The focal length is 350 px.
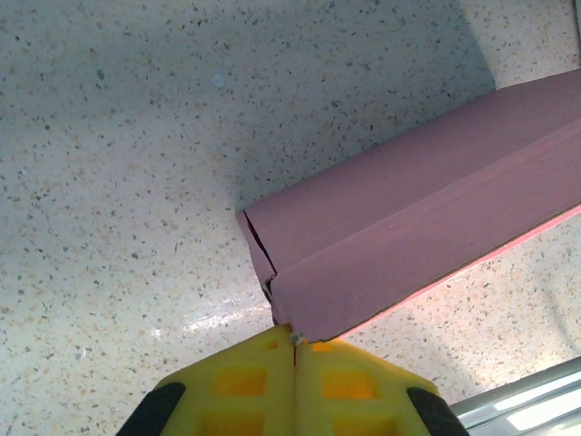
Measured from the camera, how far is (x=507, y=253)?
0.899 ft

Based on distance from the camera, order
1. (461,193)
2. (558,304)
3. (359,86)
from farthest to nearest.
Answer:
(558,304) → (359,86) → (461,193)

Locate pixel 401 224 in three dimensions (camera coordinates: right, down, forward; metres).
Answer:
(0.034, 0.002, 0.109)

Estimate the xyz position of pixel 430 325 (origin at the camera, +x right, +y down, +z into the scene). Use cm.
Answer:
(10.8, 8.4, 27.2)

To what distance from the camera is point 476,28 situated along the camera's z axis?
23.4 cm

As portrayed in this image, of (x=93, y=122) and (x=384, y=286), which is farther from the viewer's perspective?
(x=93, y=122)

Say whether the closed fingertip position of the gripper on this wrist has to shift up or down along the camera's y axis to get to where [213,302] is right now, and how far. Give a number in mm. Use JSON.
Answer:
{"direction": "down", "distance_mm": 21}

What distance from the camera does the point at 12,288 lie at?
0.204 m

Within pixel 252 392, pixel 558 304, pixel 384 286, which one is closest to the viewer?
pixel 252 392

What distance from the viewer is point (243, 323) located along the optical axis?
23.9 cm

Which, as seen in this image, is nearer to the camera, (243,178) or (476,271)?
(243,178)

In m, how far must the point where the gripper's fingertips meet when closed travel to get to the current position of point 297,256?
0.028

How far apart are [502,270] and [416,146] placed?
0.160 metres

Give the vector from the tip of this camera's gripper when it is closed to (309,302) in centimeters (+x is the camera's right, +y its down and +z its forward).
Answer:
(0.4, -1.2, -0.1)

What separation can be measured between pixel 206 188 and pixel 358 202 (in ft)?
0.368

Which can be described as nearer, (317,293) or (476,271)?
(317,293)

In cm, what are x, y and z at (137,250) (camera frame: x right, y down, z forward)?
(-9.4, 2.0, 21.5)

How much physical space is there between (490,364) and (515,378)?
0.104 feet

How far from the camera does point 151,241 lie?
21.6 cm

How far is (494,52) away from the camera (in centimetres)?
24.0

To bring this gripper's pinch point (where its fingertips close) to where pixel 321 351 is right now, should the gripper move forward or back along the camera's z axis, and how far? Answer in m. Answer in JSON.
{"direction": "back", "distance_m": 0.017}

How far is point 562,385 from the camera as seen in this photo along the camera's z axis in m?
0.313

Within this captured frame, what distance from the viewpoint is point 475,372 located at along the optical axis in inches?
11.44

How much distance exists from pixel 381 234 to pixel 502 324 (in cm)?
24.6

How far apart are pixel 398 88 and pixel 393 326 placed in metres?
0.170

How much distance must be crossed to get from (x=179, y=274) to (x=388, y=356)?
0.168m

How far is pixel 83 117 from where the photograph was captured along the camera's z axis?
196 mm
